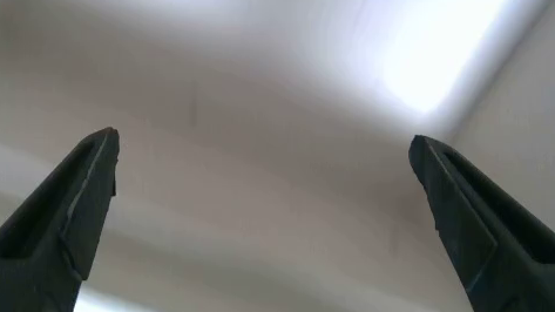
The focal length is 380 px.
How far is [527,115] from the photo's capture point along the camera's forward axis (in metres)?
0.251

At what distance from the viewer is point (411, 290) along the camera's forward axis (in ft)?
0.718

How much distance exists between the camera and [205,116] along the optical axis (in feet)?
0.926

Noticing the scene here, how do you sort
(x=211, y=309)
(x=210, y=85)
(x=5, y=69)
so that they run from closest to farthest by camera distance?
(x=211, y=309)
(x=5, y=69)
(x=210, y=85)

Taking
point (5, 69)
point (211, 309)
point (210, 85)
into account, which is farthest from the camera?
point (210, 85)

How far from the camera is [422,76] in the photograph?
29.3 cm

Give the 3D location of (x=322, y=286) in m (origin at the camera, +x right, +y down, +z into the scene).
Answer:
(0.021, 0.064, 0.193)

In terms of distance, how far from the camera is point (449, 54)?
11.38 inches

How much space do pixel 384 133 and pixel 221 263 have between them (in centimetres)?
18.0

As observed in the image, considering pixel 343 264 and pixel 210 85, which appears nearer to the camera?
pixel 343 264

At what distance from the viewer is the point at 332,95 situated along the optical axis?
0.289 m

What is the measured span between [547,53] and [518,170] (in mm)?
78

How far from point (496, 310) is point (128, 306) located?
0.394 ft

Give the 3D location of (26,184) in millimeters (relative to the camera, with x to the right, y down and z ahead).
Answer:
(-106, 12, 152)

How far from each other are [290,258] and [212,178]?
6.6 cm

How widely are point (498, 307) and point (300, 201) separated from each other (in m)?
0.164

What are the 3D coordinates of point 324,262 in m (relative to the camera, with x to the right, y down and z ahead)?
(0.024, 0.056, 0.208)

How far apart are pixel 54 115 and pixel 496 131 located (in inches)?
10.79

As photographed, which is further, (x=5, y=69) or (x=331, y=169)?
(x=331, y=169)

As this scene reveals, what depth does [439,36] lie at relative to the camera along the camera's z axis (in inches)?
11.13

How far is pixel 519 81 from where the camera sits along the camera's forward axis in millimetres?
267

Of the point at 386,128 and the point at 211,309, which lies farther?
the point at 386,128

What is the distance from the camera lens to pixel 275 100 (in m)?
0.285
